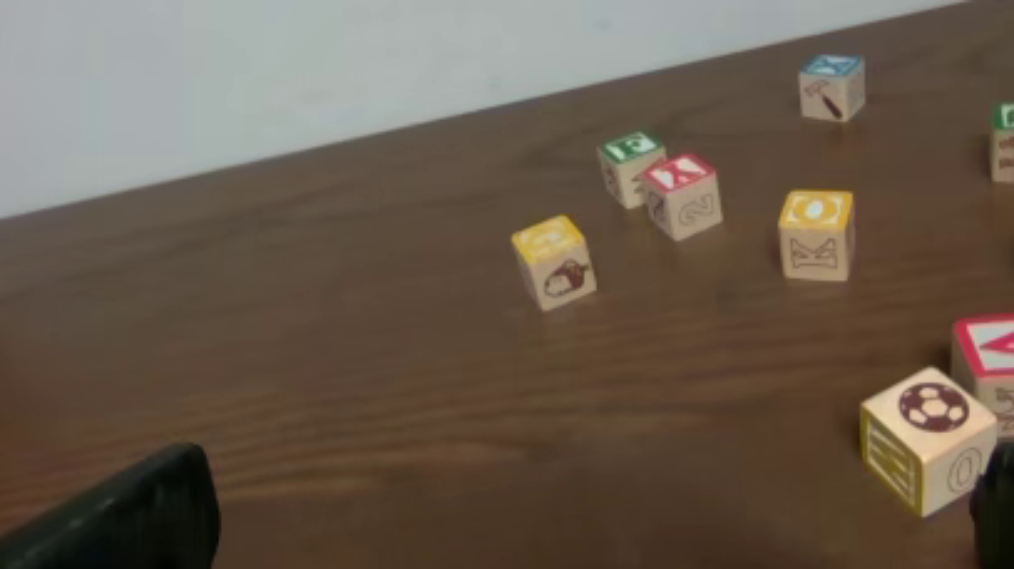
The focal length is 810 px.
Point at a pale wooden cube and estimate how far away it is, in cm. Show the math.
Location: (925, 423)
Edges: (885, 481), (965, 395)
Apparent size = sqrt((965 - 885)**2 + (481 - 395)**2) = 117 px
True size ~ 3.8 cm
Depth = focal length * true size / apparent size = 810 * 3.8 / 117 = 26.3 cm
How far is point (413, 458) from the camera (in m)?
0.336
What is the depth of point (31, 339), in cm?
48.7
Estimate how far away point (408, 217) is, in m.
0.508
